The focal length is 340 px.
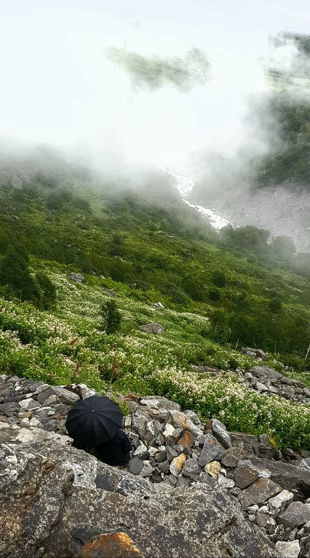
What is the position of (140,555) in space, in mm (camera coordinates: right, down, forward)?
(-176, 3454, 4273)

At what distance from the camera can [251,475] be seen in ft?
27.9

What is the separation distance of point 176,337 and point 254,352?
25.3ft

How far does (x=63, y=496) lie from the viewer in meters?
5.11

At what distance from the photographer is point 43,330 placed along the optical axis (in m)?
17.1

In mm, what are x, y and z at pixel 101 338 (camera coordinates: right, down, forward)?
(-2973, 3319, 19047)

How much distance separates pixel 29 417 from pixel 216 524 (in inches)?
253

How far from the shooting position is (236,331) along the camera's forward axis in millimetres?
33812

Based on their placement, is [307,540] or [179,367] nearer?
[307,540]

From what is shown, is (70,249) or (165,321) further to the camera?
(70,249)

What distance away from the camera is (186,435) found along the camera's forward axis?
10.0m

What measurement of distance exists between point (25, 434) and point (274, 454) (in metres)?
8.60

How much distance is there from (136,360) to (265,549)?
39.4 feet

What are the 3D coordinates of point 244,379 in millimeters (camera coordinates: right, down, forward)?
(5308, 5945, 20156)

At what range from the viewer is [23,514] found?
4699mm

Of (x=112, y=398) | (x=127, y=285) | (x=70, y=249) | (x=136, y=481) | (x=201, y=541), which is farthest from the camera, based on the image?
(x=70, y=249)

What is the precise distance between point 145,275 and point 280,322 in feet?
97.9

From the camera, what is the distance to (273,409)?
1434 centimetres

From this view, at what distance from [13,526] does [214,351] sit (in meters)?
20.6

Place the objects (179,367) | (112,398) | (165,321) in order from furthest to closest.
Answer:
(165,321) > (179,367) > (112,398)

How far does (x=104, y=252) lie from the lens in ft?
254

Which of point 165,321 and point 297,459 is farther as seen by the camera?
point 165,321

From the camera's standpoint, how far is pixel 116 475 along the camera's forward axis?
6402 millimetres
